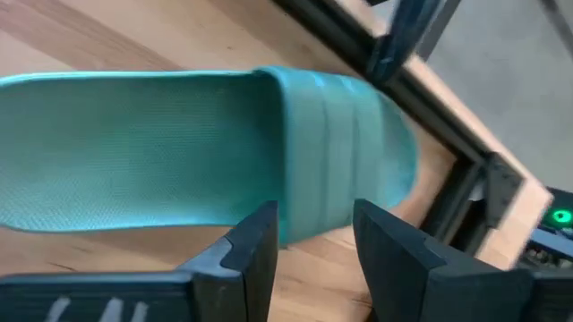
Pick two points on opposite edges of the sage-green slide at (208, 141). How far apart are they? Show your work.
Actual size ≈ 9.0 cm
Edges: (208, 72), (208, 224)
Size in the image = 224 - 72 = 152 px
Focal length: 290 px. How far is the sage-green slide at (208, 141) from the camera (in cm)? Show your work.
Depth = focal length * actual size / size in the image = 290 * 9.0 / 152 = 17.2 cm
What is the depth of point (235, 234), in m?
0.076
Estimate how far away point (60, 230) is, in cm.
14.6
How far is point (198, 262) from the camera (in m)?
0.062
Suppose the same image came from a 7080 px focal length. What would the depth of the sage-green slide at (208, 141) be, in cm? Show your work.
Depth = focal length * actual size / size in the image = 7080 * 9.0 / 152 = 419.2 cm
